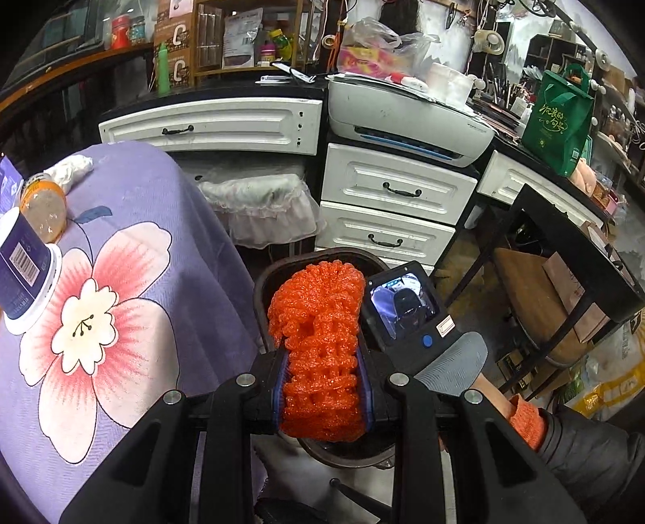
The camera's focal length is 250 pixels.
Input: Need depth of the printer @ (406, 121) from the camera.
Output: That's 0.449 metres.
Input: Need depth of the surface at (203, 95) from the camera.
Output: That's 0.459 metres.
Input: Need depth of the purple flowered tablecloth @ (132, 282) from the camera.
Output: That's 0.116 metres.
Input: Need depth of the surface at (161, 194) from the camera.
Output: That's 0.175 metres.
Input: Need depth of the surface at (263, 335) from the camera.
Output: That's 0.280 metres.
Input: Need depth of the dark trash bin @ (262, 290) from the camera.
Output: That's 0.322 metres.
